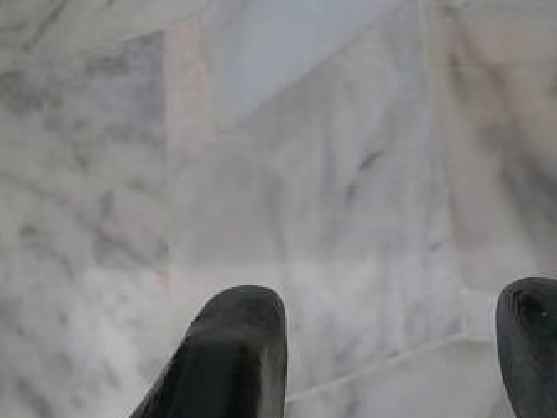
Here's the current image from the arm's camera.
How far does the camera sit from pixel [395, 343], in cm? 69.9
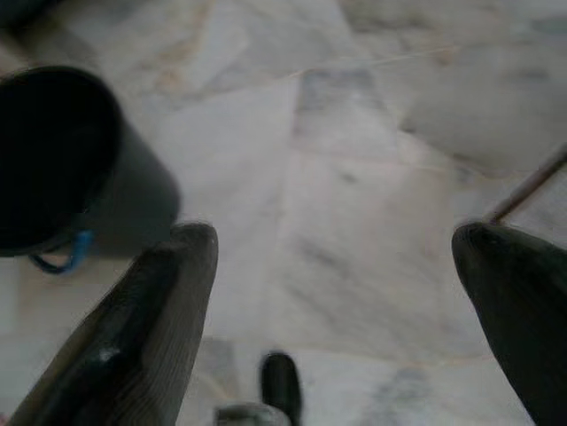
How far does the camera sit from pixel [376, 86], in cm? 83.8
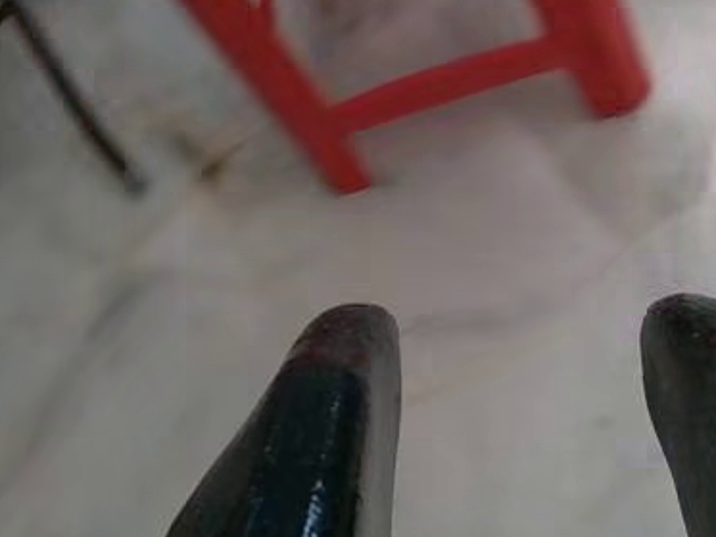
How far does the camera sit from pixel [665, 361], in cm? 8.9
